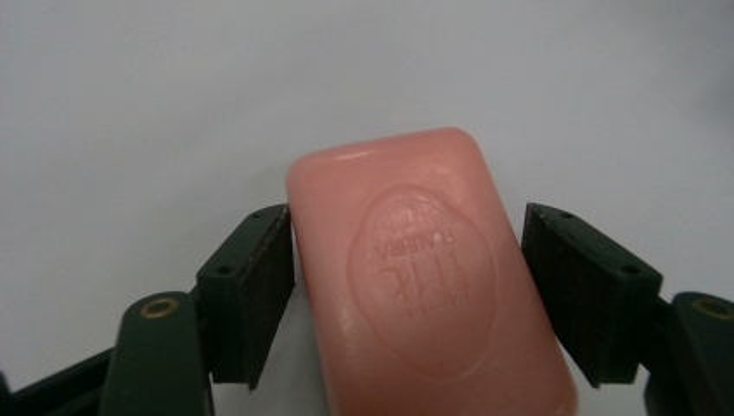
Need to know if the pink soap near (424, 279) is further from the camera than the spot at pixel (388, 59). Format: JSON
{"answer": false}

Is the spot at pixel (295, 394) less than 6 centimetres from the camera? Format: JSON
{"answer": false}

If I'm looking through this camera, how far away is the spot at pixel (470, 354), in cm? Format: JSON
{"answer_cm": 7.8}

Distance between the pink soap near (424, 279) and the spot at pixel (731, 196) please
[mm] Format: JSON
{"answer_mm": 117}

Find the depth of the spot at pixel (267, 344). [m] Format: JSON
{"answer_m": 0.077}

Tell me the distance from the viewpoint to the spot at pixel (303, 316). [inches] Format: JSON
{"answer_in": 4.2}

